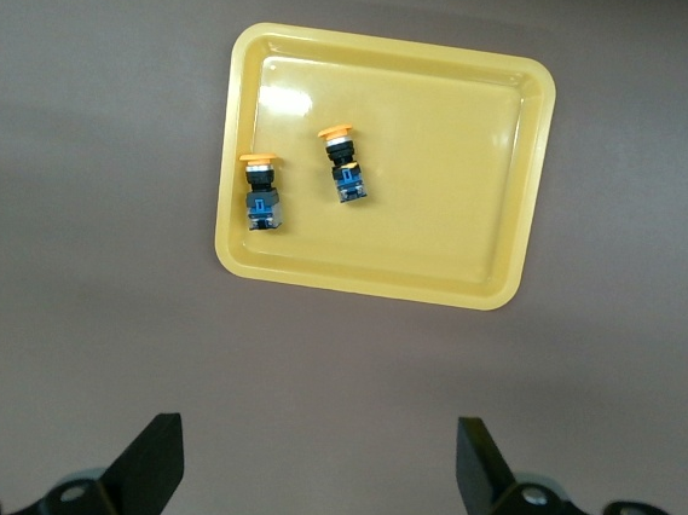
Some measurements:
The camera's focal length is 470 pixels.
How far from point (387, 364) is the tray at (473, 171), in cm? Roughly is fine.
24cm
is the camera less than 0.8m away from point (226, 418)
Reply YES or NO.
YES
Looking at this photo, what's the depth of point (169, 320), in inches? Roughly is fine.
22in
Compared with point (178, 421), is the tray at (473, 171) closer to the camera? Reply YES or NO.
NO
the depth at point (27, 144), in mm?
533mm
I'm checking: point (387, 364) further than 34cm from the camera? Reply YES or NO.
YES
